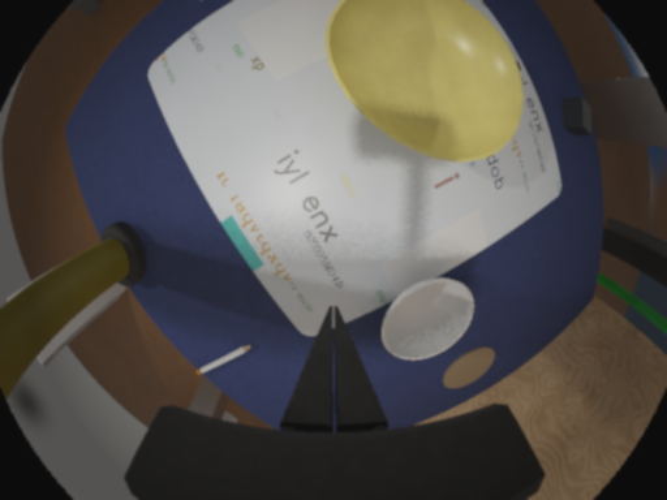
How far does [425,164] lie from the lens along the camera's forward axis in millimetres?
193

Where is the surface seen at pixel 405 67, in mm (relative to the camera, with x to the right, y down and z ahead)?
(69, -173, 155)

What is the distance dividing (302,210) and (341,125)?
0.09m

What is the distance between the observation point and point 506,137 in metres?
0.14

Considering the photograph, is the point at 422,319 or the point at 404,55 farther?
the point at 422,319

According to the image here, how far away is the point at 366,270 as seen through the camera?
0.23m

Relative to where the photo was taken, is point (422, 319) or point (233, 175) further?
point (422, 319)

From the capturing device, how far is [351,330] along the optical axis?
0.26 metres

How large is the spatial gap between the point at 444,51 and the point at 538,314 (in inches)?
16.83

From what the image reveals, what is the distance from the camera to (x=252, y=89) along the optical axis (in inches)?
6.46

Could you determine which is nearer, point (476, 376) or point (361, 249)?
point (361, 249)

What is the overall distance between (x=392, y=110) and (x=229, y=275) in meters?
0.23

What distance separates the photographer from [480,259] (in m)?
0.23

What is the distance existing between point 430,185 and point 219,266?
0.778 ft

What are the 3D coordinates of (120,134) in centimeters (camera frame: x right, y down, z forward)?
(-27.0, -14.6, 16.3)

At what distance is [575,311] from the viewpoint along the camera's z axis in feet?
0.93

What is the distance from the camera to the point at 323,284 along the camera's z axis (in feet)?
0.77
